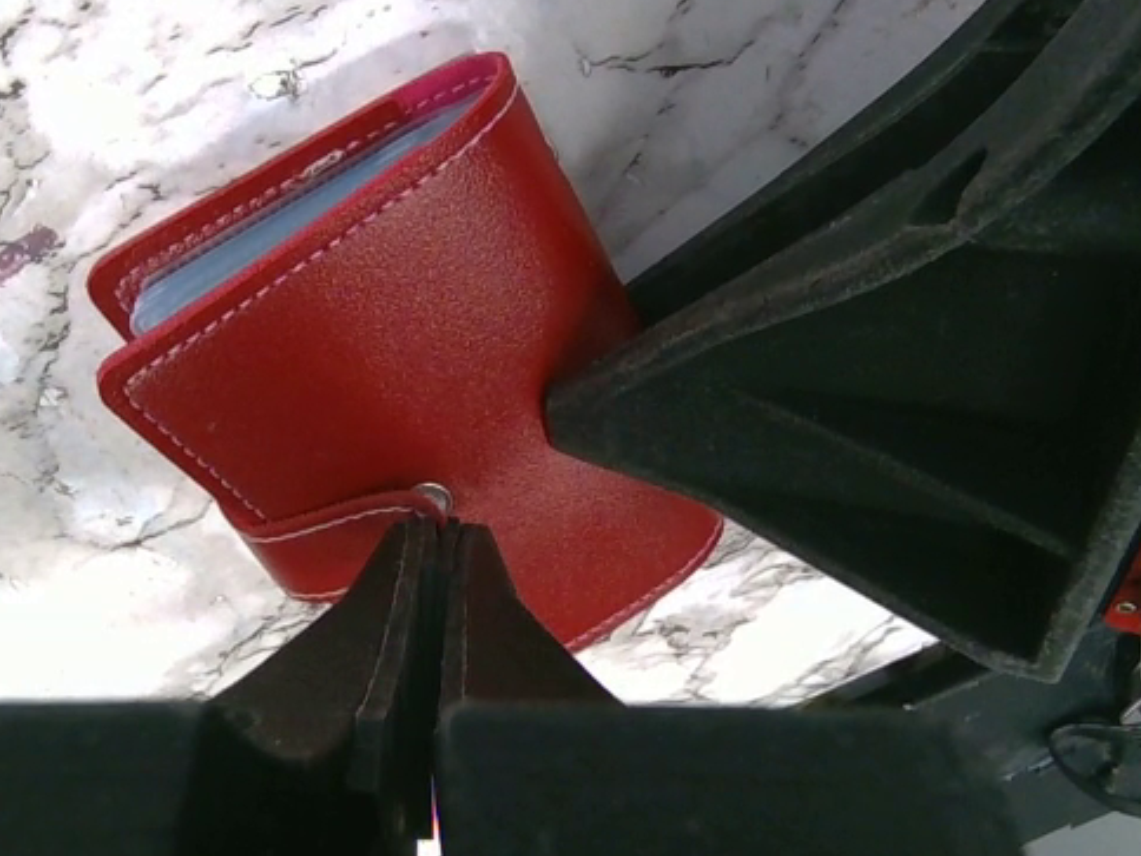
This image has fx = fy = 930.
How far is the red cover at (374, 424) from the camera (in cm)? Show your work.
Actual span ≈ 7.4 cm
Edges: (219, 503), (625, 298)
Apparent span = √((625 − 219)² + (503 − 298)²) = 455 px
Depth = focal length × actual span / apparent span = 930 × 7.4 / 455 = 15.1 cm
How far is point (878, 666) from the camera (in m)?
0.267
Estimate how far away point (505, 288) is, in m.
0.141
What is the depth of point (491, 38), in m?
0.142
